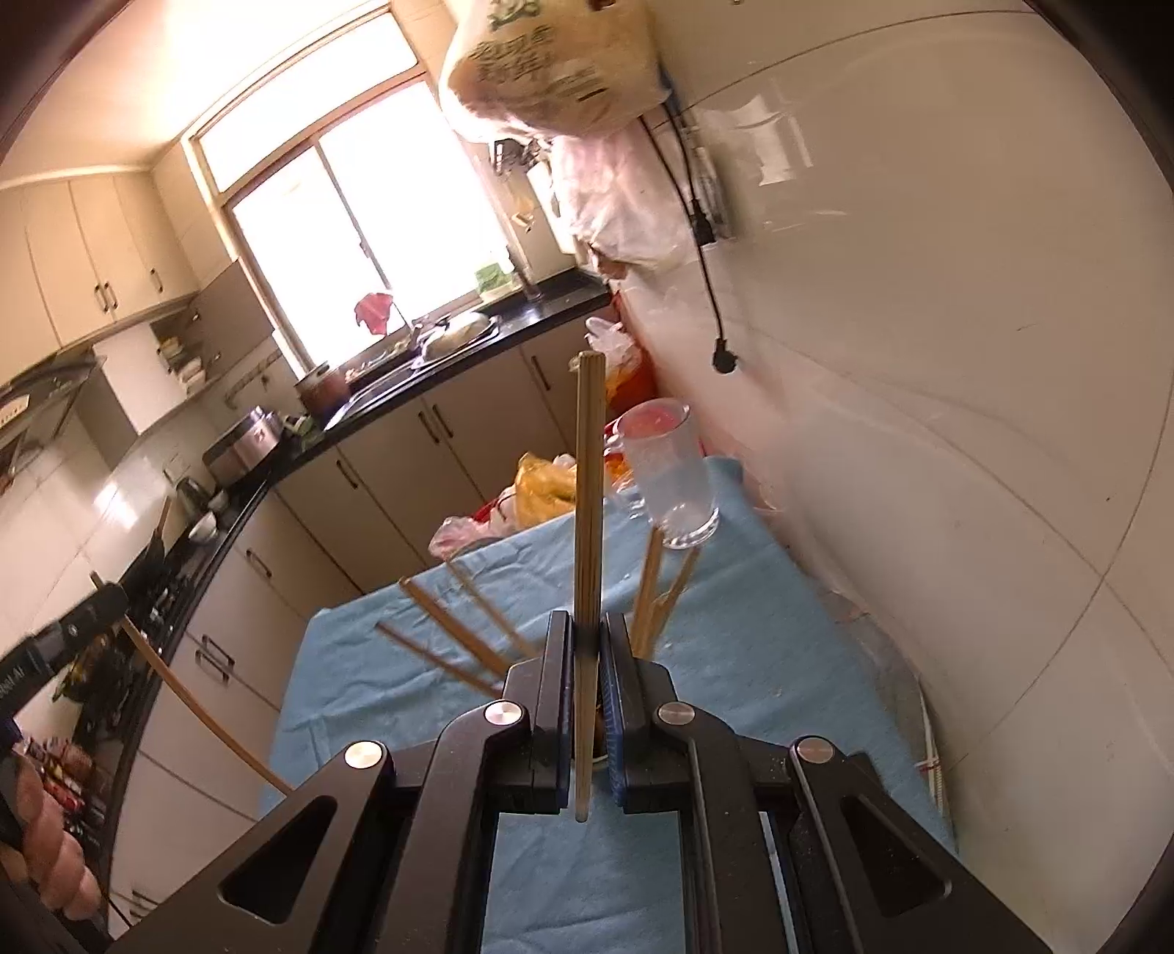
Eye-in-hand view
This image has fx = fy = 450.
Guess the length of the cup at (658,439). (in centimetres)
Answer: About 16.8 cm.
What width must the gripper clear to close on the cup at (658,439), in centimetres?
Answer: About 7.5 cm.
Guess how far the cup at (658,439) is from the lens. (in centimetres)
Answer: About 42.4 cm.
